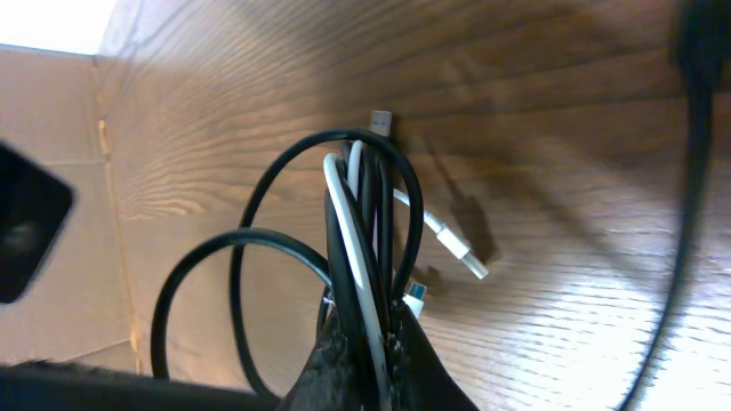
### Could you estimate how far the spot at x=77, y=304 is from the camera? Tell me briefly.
It's 0.714 meters away.

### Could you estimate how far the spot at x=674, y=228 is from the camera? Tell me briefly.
It's 0.110 meters away.

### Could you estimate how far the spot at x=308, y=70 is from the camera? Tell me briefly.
It's 0.232 meters away.

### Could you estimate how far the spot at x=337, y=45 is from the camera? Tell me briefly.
It's 0.210 meters away.

